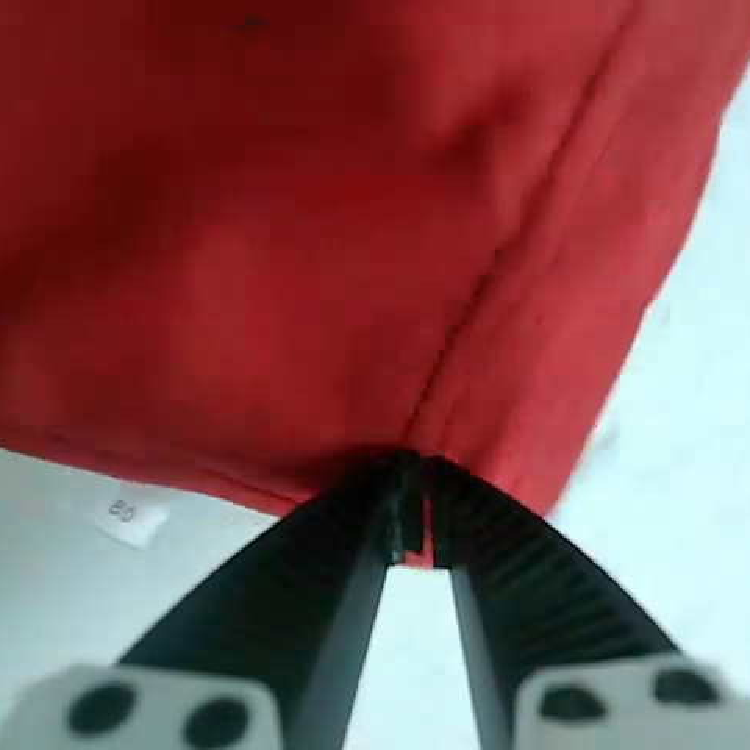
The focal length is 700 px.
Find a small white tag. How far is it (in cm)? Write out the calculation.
Location: (135, 514)
Endpoints: (114, 536), (149, 487)
Span in pixels = √((149 - 114)² + (536 - 487)²) = 60 px
True span ≈ 1.3 cm
Distance = focal length × true span / span in pixels = 700 × 1.3 / 60 = 15.2 cm
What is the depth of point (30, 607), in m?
0.150
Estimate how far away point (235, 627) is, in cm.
8.7
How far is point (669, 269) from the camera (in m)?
0.145
